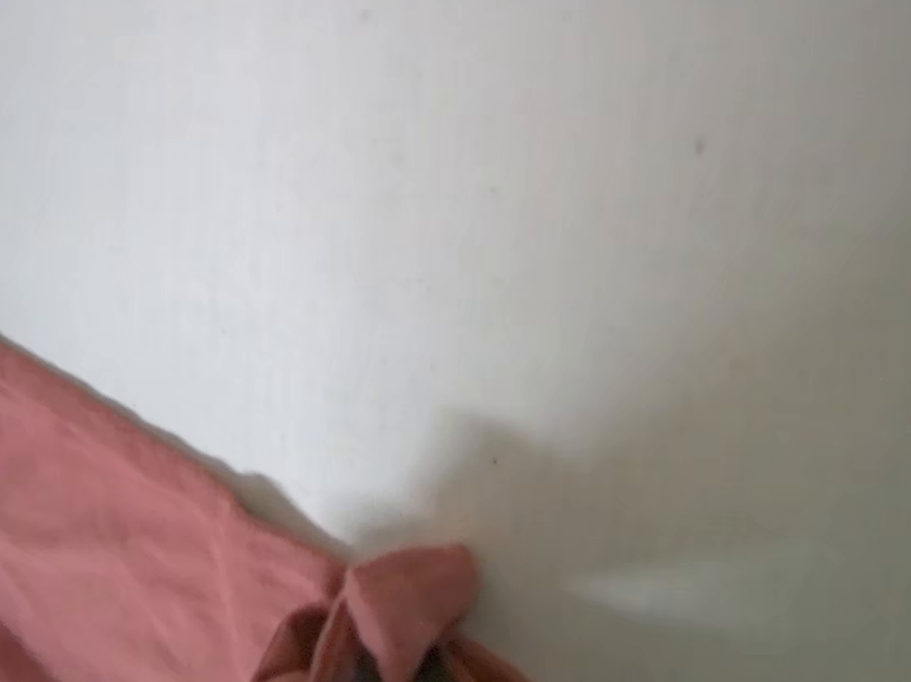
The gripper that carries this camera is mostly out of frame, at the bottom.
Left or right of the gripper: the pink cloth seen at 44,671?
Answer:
left
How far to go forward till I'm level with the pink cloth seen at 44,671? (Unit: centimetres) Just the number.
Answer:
5.2
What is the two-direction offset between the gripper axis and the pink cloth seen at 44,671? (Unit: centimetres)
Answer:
left 10.7 and down 7.1
